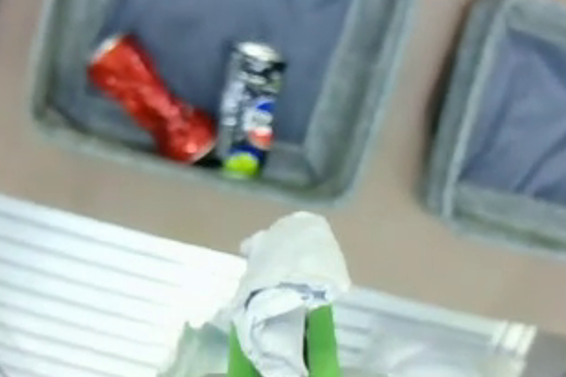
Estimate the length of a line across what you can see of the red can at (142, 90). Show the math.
Real size ≈ 12.8 cm
Edge pixels: (99, 45), (204, 156)
Size in pixels = √((204 - 99)² + (156 - 45)²) = 153 px
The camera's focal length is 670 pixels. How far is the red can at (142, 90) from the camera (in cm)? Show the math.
Depth = focal length · real size / size in pixels = 670 · 12.8 / 153 = 56.1 cm
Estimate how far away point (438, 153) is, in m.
0.598
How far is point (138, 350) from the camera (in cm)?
83.0
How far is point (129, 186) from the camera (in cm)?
62.8
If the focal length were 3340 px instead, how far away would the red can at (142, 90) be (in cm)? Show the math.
Depth = focal length · real size / size in pixels = 3340 · 12.8 / 153 = 279.4 cm
